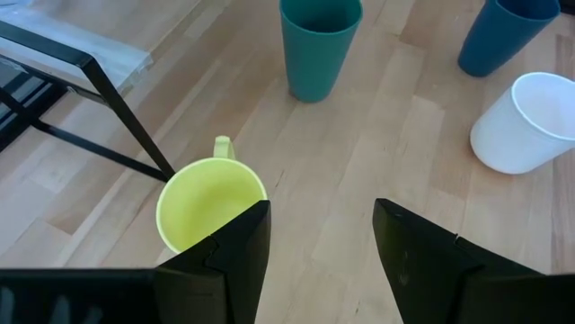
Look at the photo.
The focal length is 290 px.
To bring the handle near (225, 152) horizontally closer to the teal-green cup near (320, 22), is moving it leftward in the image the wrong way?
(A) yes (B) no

A

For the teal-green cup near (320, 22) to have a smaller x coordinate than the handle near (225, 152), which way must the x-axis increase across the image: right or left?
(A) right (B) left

B

